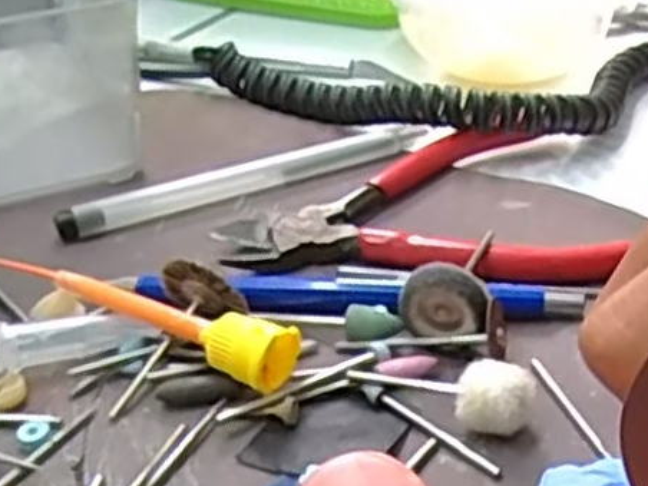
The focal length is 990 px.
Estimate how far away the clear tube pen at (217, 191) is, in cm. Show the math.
Edges: (56, 229), (421, 132)
True span across the line of sight ≈ 12.3 cm
Apparent span = √((421 − 56)² + (229 − 132)²) = 378 px
Distance from the camera = focal length × true span / apparent span = 990 × 12.3 / 378 = 32.2 cm
